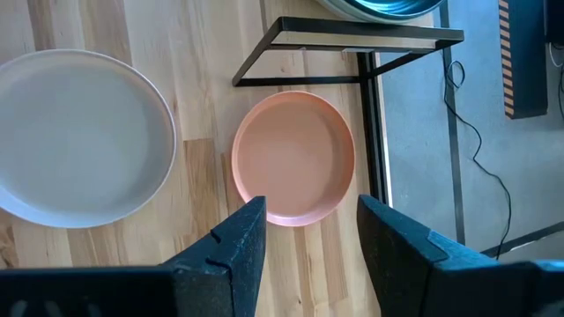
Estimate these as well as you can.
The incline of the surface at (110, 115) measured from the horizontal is 1 deg.
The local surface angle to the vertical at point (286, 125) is 89 deg.
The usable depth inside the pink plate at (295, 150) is 1.7 cm.
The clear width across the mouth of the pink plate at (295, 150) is 17.4 cm.
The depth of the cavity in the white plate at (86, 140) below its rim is 1.4 cm.
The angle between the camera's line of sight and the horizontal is 68 deg.
